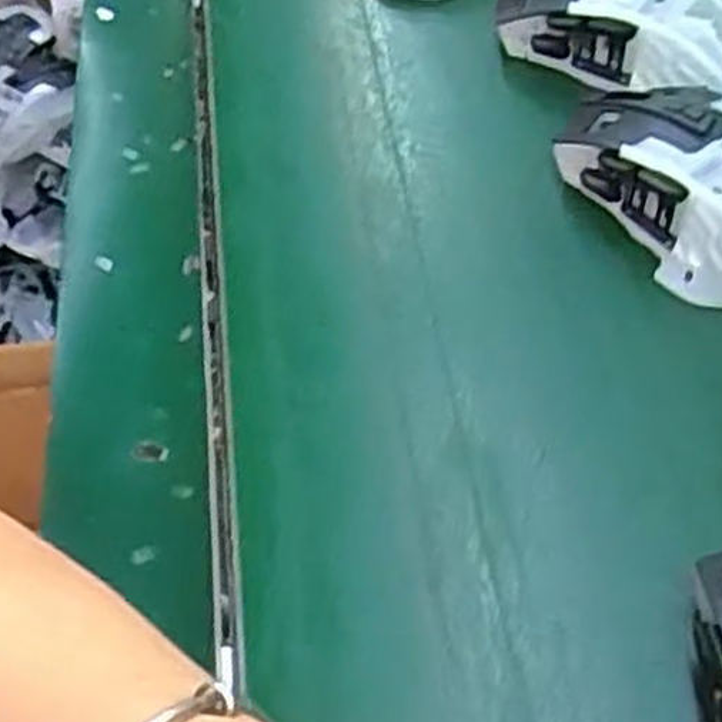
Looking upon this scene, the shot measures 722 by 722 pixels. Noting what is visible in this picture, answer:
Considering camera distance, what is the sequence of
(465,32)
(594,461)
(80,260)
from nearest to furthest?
(594,461) → (80,260) → (465,32)

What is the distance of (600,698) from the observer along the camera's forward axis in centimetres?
27.7

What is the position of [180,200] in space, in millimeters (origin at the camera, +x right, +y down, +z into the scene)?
(-67, -60, 418)

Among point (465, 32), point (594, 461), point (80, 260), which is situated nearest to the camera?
point (594, 461)

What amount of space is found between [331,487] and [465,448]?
0.140 ft

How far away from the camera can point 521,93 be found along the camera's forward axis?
1.456 feet

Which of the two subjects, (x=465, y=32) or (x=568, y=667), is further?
(x=465, y=32)

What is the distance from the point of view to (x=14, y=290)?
92.3 cm

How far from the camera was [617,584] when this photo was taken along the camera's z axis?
11.64 inches

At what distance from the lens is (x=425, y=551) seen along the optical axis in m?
0.311

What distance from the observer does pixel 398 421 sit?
0.345 m

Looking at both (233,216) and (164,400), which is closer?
(164,400)

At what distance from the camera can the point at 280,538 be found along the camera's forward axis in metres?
0.322

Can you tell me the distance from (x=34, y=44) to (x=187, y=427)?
2.271 ft

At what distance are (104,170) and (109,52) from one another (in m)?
0.090

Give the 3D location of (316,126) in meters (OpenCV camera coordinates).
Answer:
(-0.018, -0.093, 0.440)

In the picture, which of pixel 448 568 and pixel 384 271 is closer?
pixel 448 568

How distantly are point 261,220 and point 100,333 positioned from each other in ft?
0.248

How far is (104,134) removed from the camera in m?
0.442

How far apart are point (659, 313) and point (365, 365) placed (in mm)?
98

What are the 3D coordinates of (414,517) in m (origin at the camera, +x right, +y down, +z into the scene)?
(0.015, 0.045, 0.319)

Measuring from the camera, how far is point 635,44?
41.5 centimetres

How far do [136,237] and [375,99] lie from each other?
0.376 feet
